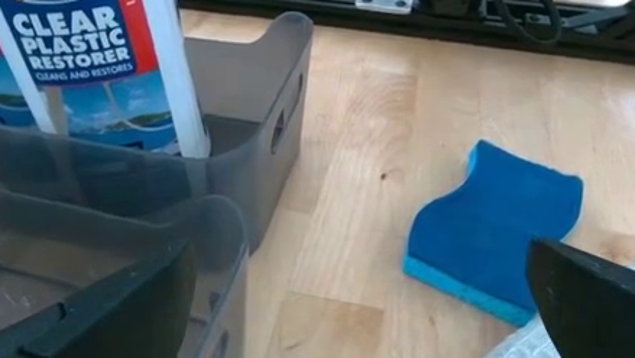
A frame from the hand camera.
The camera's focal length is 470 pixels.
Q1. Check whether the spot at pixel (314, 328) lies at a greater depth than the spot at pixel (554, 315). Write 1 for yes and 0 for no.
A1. 1

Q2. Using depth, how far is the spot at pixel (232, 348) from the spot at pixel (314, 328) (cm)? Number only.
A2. 5.8

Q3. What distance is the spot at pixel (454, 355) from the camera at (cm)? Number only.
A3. 21.0

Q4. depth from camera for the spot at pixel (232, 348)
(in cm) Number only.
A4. 16.9

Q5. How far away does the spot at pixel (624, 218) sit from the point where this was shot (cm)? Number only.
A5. 27.1

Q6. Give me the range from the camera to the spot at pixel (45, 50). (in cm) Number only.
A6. 17.6

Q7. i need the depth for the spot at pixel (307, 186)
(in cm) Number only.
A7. 28.6

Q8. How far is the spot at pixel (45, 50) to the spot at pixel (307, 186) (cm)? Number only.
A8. 15.7

